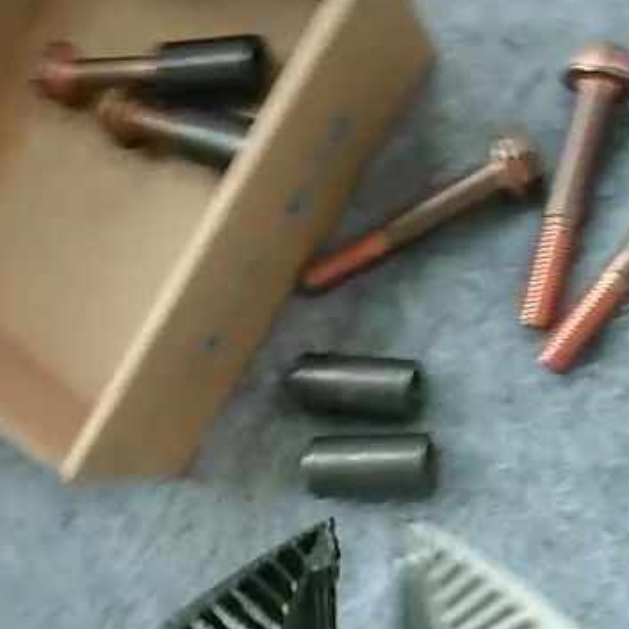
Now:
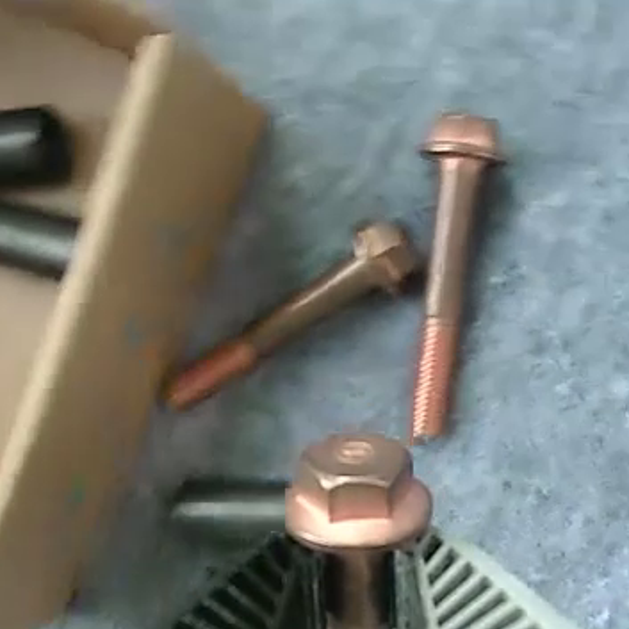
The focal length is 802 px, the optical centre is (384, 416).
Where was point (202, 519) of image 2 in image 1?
[315, 380]
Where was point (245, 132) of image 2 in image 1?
[411, 62]
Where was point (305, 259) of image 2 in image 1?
[444, 172]
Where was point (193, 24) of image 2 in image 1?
out of view
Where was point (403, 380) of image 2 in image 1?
[515, 278]
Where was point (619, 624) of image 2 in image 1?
out of view
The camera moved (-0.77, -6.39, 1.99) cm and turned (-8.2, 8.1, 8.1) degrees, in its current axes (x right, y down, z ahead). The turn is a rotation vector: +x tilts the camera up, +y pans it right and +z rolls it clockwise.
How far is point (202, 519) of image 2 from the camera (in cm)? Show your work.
Match in image 1: (315, 380)
Lens distortion: small
Corrected for the turn = (315, 380) rotated by (8.2, -8.1, -8.1) degrees = (184, 280)
Shift in y = 280 - 519 = -239 px
Pixels from centre = 280 - 416 = -136 px
Depth = (focal length · move down - pixels from centre · move ahead) / shift = (802 · (-6.39) - (-136) · 1.99) / (-239) = (-5124.78 - (-270.64)) / (-239) = -4854.14 / (-239) = 20.3 cm
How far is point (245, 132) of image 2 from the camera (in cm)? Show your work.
Match in image 1: (411, 62)
Lens distortion: small
Corrected for the turn = (411, 62) rotated by (8.2, -8.1, -8.1) degrees = (232, -82)
Shift in y = -82 - 132 = -214 px
Pixels from centre = -82 - 416 = -498 px
Depth = (focal length · move down - pixels from centre · move ahead) / shift = (802 · (-6.39) - (-498) · 1.99) / (-214) = (-5124.78 - (-991.02)) / (-214) = -4133.76 / (-214) = 19.3 cm
